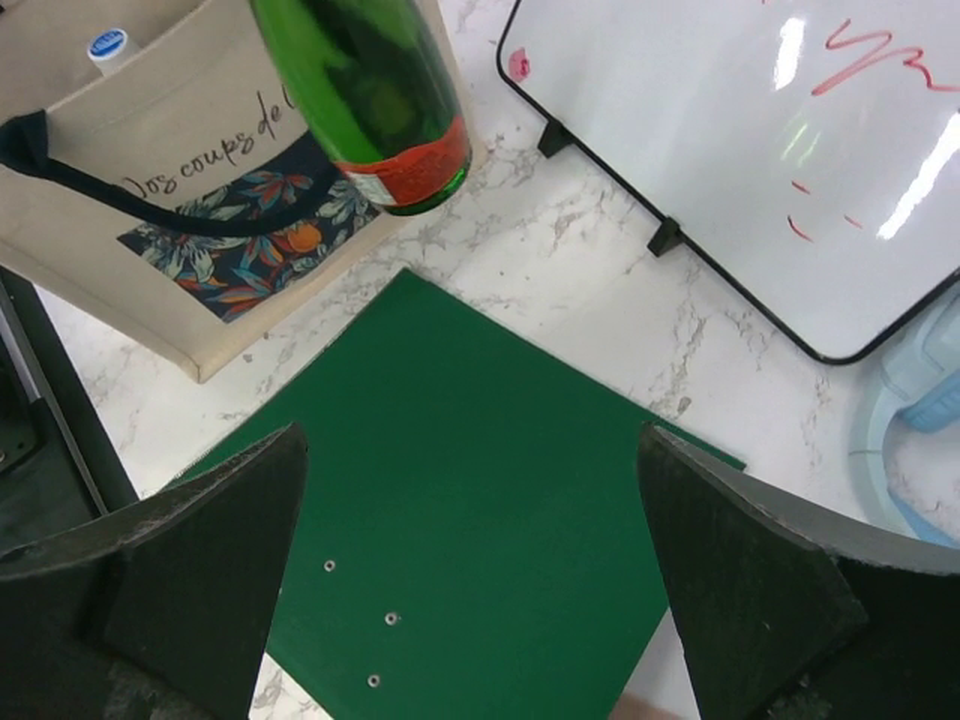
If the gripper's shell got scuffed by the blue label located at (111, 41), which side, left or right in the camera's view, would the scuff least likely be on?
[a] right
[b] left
a

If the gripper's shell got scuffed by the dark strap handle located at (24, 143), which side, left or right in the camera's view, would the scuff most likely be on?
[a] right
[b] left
b

